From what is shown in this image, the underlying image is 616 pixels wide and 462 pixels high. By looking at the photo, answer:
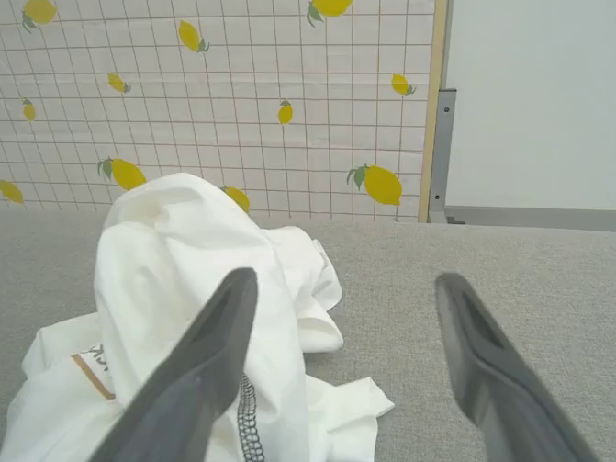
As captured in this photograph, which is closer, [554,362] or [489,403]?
[489,403]

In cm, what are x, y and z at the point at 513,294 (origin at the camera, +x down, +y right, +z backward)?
(4.9, 16.0, -34.2)

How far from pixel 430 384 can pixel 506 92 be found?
87.1 centimetres

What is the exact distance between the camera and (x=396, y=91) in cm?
86.7

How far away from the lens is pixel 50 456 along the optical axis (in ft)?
0.67

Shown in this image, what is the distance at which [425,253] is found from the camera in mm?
402

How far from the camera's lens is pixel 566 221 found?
3.527 feet

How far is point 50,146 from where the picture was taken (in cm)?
106.9

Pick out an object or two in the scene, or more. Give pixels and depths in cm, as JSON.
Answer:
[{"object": "lemon-print tiled panel", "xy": [184, 97], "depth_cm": 95.5}, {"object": "garment", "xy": [156, 280], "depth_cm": 23.2}]

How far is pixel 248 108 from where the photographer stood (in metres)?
0.94

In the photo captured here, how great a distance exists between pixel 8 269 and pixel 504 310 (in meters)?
0.42

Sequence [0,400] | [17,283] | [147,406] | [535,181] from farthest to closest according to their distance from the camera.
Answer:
1. [535,181]
2. [17,283]
3. [0,400]
4. [147,406]

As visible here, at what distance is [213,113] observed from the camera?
3.145ft

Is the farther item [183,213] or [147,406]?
[183,213]

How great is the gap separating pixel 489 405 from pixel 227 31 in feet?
3.02

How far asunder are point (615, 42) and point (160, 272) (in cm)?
102.2

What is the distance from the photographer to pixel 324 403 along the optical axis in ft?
0.78

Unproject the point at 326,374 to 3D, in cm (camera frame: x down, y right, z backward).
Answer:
(8.8, 1.2, -27.4)
